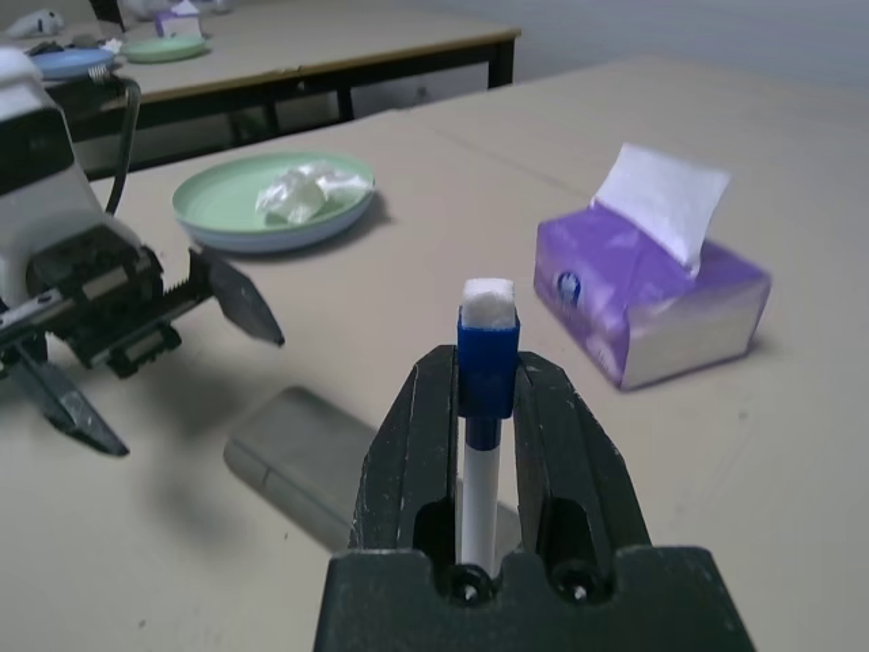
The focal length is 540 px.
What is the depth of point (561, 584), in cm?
6.5
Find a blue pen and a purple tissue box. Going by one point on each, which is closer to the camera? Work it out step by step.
Blue pen: at (486, 315), depth ~ 12.1 cm
Purple tissue box: at (649, 322), depth ~ 31.2 cm
Depths: 12.1 < 31.2
Closer to the camera: blue pen
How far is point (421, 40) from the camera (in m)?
1.479
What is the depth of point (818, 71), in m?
1.325
